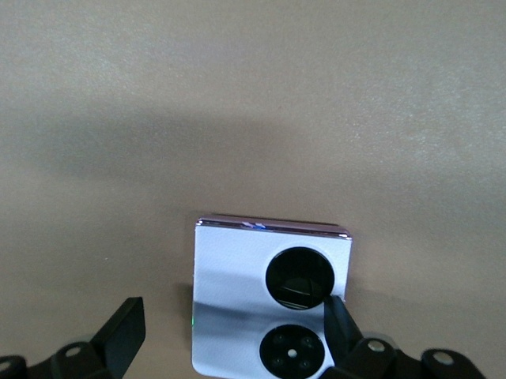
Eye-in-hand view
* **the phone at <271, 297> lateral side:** right
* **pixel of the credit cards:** not found
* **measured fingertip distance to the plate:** not in this picture
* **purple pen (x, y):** no purple pen in this image
